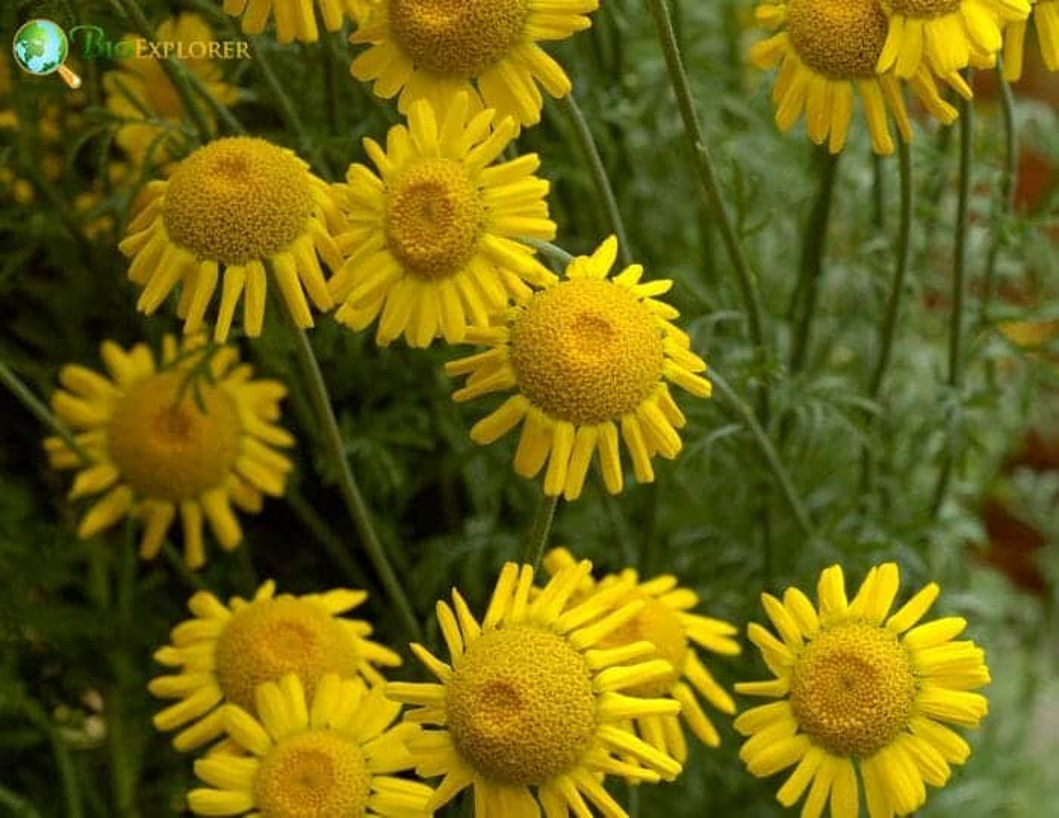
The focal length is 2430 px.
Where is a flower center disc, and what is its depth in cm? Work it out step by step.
Position in the image: (521, 705)
Edges: (515, 626), (527, 783)
Span in pixels = √((527 - 515)² + (783 - 626)²) = 157 px
Actual span ≈ 1.9 cm
Depth = focal length · actual span / span in pixels = 2430 · 1.9 / 157 = 29.4 cm
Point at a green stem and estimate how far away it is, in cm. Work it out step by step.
Position in the image: (958, 295)
Edges: (937, 516), (967, 105)
Span in pixels = √((967 - 937)² + (516 - 105)²) = 412 px
Actual span ≈ 6.2 cm
Depth = focal length · actual span / span in pixels = 2430 · 6.2 / 412 = 36.6 cm
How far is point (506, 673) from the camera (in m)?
0.288
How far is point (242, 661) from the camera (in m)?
0.326
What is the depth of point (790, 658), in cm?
30.4
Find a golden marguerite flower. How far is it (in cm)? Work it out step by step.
Position in the image: (534, 700)
Edges: (410, 749), (664, 661)
Span in pixels = √((664 - 410)² + (749 - 661)²) = 269 px
Actual span ≈ 3.2 cm
Depth = focal length · actual span / span in pixels = 2430 · 3.2 / 269 = 28.9 cm
